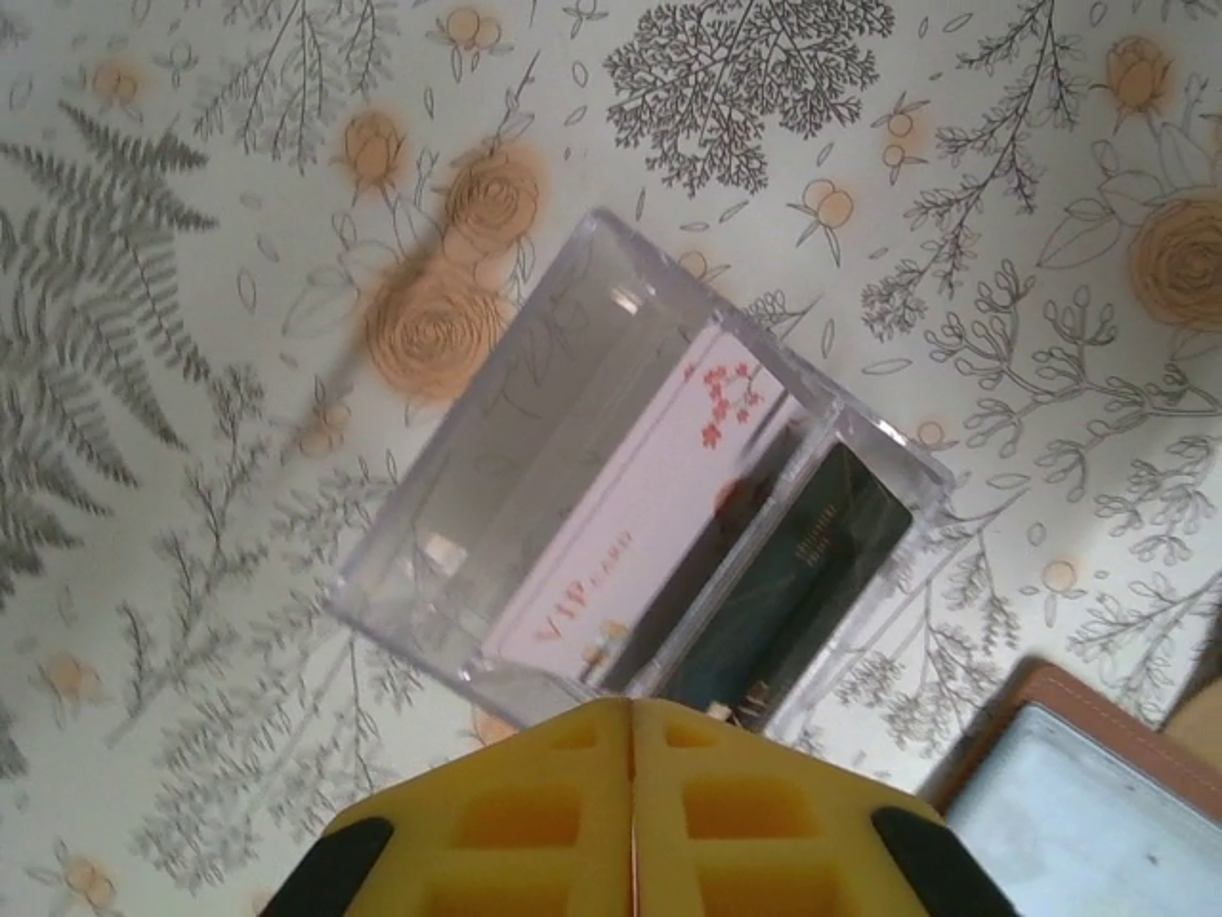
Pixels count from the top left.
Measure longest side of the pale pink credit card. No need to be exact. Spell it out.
eighty-five millimetres

